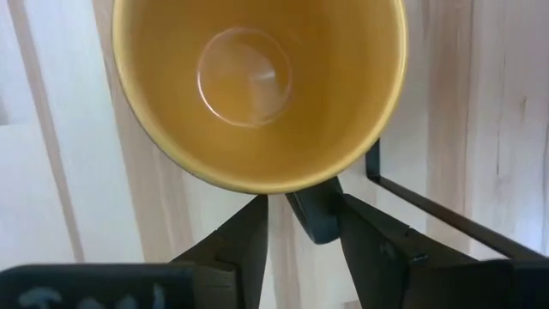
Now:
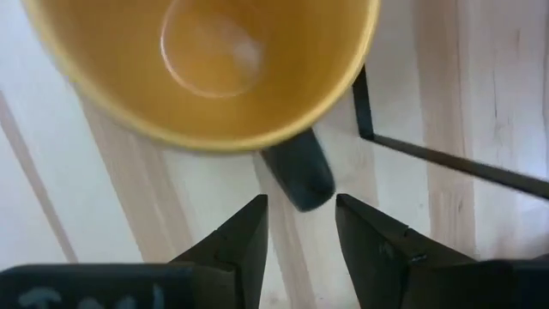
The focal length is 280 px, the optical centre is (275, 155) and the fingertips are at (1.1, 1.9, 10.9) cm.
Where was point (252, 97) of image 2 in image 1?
[272, 130]
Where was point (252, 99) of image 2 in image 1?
[272, 132]
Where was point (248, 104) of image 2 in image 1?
[267, 136]
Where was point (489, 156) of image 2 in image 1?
[487, 213]
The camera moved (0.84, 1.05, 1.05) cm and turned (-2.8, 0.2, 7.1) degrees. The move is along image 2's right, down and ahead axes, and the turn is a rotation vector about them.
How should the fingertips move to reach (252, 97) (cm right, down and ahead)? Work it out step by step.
Match in image 1: (272, 130)
Lens distortion: small
With the camera's turn undone = (272, 130) rotated by (2.8, -0.2, -7.1) degrees = (267, 117)
Parallax in y = 117 − 97 = 20 px
Pixels from centre = 117 − 155 = -38 px
Depth = (focal length × move down − pixels from centre × move ahead) / parallax = (280 × 1.05 − (-38) × 1.05) / 20 = (294 − (-39.9)) / 20 = 333.9 / 20 = 16.7 cm
Right of the camera = (x − centre x) × depth / focal length = (252 − 275) × 16.7 / 280 = -1.4 cm
Down from the camera = (y − centre y) × depth / focal length = (97 − 155) × 16.7 / 280 = -3.5 cm
From the fingertips = (right, down, depth) − fingertips = (-1.4, -3.5, 16.7) − (1.1, 1.9, 10.9) = (-2.5, -5.4, 5.8) cm
Would closing now pinch that exact spot? no
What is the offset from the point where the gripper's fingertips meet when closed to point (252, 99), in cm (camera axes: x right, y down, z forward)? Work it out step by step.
Match in image 1: (272, 132)
Lens distortion: small
With the camera's turn undone = (272, 132) rotated by (2.8, -0.2, -7.1) degrees = (267, 119)
Parallax in y = 119 − 99 = 20 px
Pixels from centre = 119 − 155 = -36 px
Depth = (focal length × move down − pixels from centre × move ahead) / parallax = (280 × 1.05 − (-36) × 1.05) / 20 = (294 − (-37.8)) / 20 = 331.8 / 20 = 16.6 cm
Right of the camera = (x − centre x) × depth / focal length = (252 − 275) × 16.6 / 280 = -1.4 cm
Down from the camera = (y − centre y) × depth / focal length = (99 − 155) × 16.6 / 280 = -3.3 cm
From the fingertips = (right, down, depth) − fingertips = (-1.4, -3.3, 16.6) − (1.1, 1.9, 10.9) = (-2.5, -5.2, 5.7) cm
Would closing now pinch that exact spot? no
